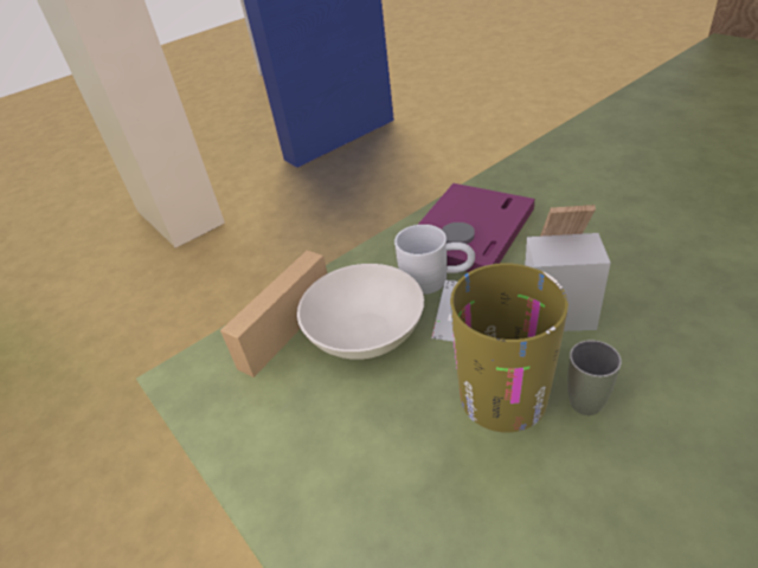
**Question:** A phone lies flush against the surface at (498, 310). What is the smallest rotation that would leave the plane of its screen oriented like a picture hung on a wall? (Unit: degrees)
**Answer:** about 3 degrees

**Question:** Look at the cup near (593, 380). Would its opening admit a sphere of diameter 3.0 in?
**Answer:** no

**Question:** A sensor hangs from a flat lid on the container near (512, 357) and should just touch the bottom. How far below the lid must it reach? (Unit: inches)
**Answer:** about 6.1 in

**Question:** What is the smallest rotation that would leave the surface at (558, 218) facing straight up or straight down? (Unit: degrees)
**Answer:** about 61 degrees

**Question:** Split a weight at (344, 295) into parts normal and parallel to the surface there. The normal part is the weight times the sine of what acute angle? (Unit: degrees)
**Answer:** about 41 degrees

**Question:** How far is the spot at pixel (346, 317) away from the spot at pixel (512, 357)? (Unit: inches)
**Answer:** about 12.2 in

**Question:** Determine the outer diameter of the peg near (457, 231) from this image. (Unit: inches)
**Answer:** about 2.1 in

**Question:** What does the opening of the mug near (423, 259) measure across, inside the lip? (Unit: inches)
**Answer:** about 2.7 in

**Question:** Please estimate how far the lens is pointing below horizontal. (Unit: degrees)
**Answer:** about 41 degrees

